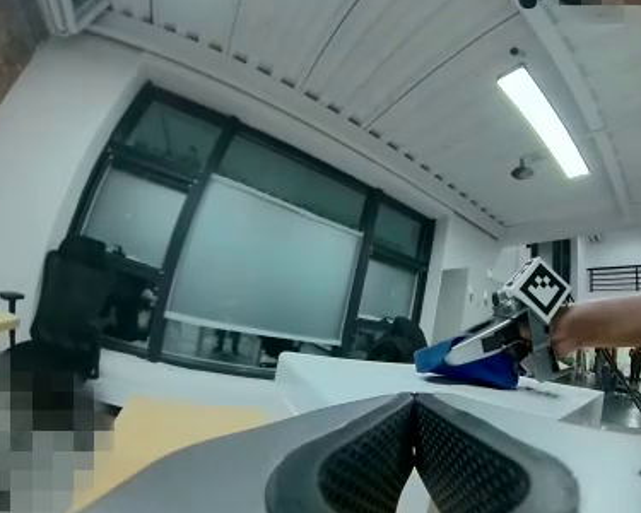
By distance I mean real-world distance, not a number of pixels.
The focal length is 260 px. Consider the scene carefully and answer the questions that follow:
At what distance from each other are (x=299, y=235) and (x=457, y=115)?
191.1 cm

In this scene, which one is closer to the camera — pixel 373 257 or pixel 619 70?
pixel 619 70

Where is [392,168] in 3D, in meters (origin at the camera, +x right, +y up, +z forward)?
(0.745, 0.984, 2.701)

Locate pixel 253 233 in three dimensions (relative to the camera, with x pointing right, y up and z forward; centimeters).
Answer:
(-64.2, 22.0, 259.5)

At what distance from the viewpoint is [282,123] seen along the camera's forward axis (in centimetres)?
244.2

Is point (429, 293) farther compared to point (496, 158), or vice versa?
point (429, 293)

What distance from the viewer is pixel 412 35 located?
1.410 metres

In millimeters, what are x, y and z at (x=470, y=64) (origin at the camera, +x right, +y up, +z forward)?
(962, 1437, 1405)

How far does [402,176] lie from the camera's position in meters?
2.772

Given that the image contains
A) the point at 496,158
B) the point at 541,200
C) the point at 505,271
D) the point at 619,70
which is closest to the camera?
the point at 619,70

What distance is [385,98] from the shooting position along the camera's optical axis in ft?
6.810

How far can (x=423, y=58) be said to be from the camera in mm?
1552

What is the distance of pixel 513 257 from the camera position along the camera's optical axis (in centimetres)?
356.5

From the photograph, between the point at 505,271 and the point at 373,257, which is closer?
the point at 373,257

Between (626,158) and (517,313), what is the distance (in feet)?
9.444

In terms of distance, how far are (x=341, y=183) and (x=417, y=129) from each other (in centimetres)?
108.4

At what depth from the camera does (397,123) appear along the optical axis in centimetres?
232.5

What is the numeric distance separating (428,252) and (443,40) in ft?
8.142

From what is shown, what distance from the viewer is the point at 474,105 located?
172.1 centimetres

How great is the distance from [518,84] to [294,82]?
6.271ft

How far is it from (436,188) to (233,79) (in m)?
2.468

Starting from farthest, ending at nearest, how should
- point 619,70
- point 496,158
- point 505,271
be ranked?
point 505,271, point 496,158, point 619,70

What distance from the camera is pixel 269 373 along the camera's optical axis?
2476 mm
